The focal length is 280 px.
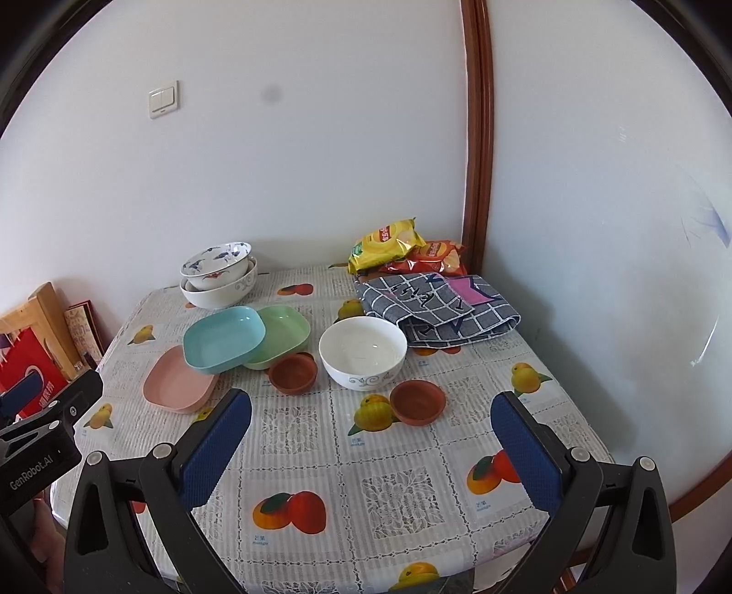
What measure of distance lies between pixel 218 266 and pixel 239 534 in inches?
23.88

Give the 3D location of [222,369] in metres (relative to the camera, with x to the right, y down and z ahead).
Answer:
(-0.215, 0.083, 0.359)

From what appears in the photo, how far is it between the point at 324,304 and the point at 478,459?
415mm

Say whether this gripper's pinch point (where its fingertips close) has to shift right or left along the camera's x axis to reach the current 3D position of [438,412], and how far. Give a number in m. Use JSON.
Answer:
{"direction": "right", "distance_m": 0.081}

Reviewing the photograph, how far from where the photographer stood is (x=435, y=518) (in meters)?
0.237

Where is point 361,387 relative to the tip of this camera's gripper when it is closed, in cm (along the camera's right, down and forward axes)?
(-1.5, 6.3, 23.0)

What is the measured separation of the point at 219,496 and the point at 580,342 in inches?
25.93

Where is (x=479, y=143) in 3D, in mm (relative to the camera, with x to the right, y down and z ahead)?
(286, -449, 614)

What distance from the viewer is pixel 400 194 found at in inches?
27.57

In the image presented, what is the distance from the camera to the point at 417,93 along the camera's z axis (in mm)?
547

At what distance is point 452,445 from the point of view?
31.3cm

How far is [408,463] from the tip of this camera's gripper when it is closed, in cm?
22.4

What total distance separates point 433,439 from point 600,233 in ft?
1.477

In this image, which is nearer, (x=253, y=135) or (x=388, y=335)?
(x=388, y=335)

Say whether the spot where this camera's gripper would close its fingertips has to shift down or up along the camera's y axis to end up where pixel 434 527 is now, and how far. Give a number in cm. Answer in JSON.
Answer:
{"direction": "down", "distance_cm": 19.1}

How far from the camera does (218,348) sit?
1.367 feet

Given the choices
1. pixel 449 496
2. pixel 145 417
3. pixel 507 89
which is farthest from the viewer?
pixel 507 89

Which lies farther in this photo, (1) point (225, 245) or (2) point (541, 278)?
(1) point (225, 245)

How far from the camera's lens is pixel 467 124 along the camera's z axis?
0.611 m

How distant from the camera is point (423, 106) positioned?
22.48 inches

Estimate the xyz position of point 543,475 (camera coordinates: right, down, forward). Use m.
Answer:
(0.052, 0.050, 0.063)

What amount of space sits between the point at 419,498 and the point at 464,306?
34.8 centimetres

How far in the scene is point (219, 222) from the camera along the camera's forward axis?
2.053ft

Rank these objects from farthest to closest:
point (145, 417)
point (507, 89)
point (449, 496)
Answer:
point (507, 89) → point (145, 417) → point (449, 496)

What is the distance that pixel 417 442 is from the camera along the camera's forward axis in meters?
0.321

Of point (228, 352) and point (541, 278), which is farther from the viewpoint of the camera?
point (541, 278)

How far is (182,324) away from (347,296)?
14.96 inches
